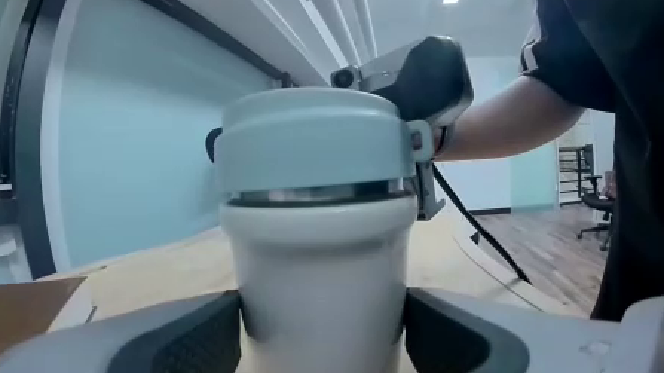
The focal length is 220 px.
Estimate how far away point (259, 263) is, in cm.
7.1
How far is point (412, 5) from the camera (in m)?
2.565
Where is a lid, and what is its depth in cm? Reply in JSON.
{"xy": [284, 137], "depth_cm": 6.2}
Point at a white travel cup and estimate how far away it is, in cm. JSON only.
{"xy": [314, 165], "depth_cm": 6.2}
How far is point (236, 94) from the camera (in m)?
1.397
